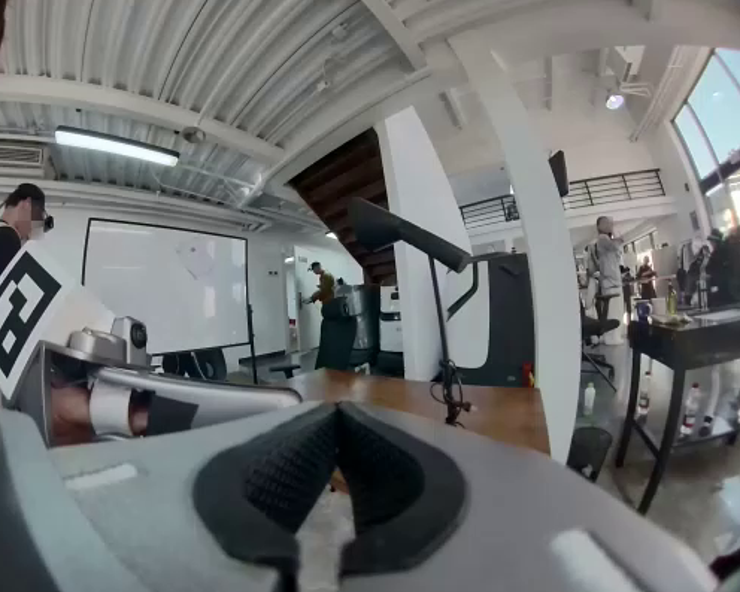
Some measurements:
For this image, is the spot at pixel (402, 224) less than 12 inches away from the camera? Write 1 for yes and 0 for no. 0
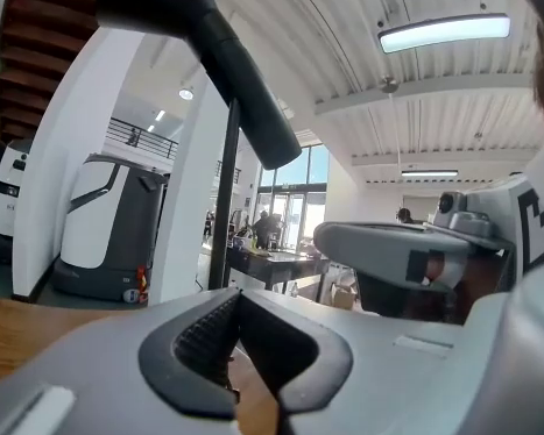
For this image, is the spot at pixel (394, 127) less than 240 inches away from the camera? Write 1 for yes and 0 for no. 1
